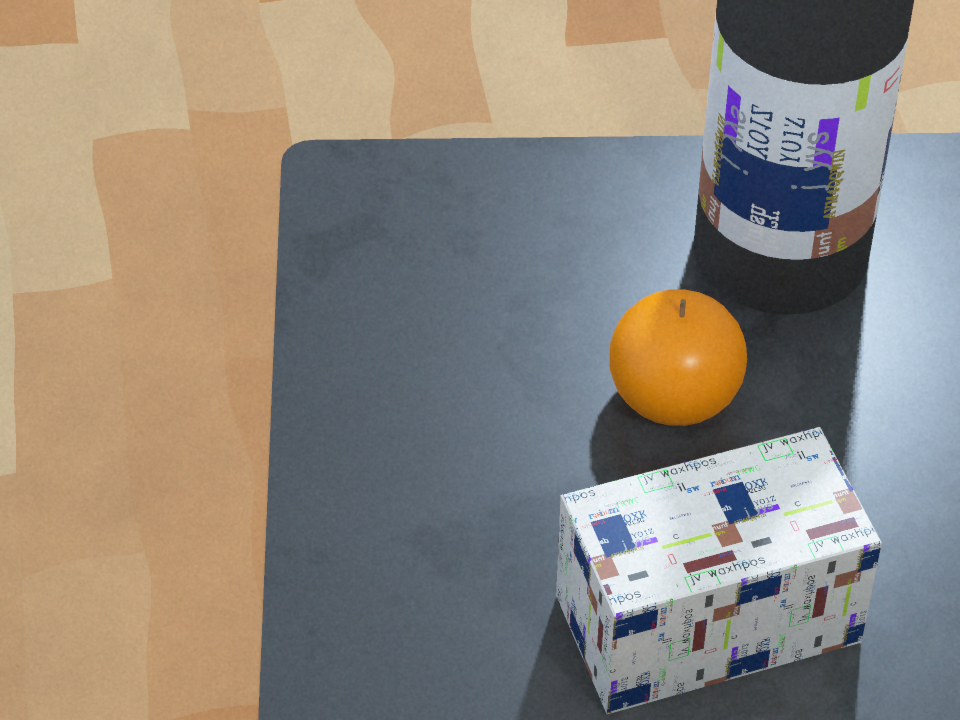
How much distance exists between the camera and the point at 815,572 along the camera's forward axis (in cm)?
110.1

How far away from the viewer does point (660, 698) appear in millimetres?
1137

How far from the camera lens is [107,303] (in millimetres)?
1286

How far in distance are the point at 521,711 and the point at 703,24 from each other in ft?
1.479

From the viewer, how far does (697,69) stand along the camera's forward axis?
1.395 m

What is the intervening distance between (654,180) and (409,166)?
0.126 metres

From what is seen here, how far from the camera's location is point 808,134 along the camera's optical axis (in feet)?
3.897

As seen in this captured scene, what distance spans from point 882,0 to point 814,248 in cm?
15.3

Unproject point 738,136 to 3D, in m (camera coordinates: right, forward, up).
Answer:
(0.119, 1.208, 0.103)

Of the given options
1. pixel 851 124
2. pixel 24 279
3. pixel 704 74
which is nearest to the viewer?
pixel 851 124

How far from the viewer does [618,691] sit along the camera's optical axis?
112.1 centimetres

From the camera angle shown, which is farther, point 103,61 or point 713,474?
point 103,61

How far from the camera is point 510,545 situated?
119.1 centimetres

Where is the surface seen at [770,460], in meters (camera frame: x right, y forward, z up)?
(0.125, 1.127, -0.043)

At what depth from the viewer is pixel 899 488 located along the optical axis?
1213 millimetres

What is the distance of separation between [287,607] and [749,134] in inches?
11.87

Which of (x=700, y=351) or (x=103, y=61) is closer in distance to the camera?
(x=700, y=351)

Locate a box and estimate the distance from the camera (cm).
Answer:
[715, 568], 109.0 cm
